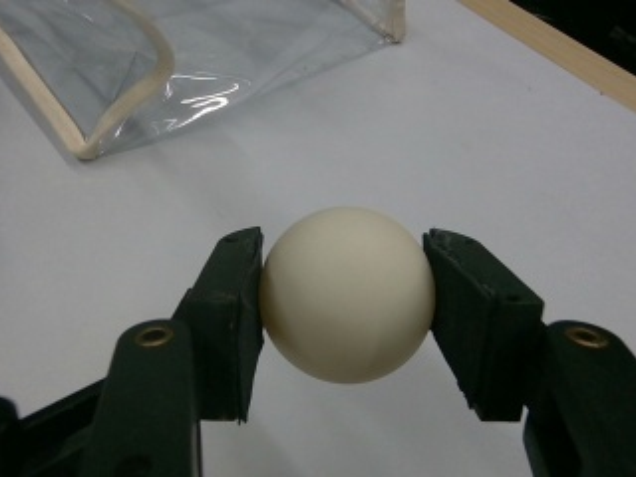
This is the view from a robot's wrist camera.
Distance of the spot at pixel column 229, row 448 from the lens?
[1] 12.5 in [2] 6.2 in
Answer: [2] 6.2 in
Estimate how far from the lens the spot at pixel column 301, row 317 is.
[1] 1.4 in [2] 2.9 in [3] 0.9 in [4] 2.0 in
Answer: [2] 2.9 in
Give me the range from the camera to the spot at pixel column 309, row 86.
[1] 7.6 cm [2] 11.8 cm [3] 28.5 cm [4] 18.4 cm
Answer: [3] 28.5 cm
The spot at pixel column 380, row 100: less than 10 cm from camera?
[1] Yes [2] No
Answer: [2] No
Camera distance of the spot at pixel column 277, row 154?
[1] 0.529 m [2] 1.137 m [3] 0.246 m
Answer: [3] 0.246 m
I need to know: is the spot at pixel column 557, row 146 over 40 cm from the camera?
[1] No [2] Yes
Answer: [1] No
